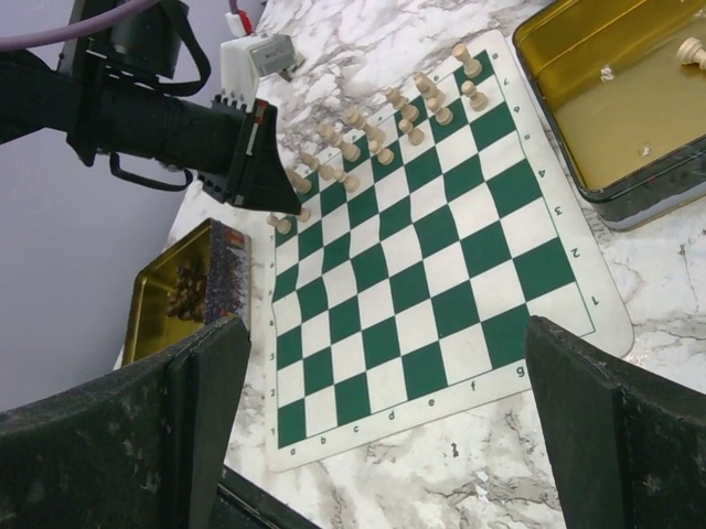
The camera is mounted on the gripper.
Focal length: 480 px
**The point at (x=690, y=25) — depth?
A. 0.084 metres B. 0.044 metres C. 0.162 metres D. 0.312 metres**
D

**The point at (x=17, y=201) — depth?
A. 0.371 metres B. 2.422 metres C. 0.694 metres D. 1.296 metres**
C

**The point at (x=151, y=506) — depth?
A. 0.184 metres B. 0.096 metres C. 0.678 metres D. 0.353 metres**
B

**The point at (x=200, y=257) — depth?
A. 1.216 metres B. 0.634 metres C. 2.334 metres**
B

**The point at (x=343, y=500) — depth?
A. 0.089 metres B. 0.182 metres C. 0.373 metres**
C

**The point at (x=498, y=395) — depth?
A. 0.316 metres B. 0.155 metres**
A

